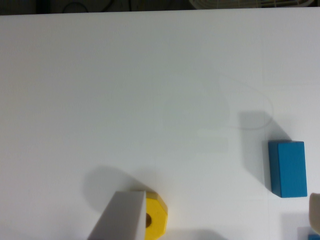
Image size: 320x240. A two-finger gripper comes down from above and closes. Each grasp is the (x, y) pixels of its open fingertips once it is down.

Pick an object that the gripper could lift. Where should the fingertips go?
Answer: [[261, 168], [307, 165]]

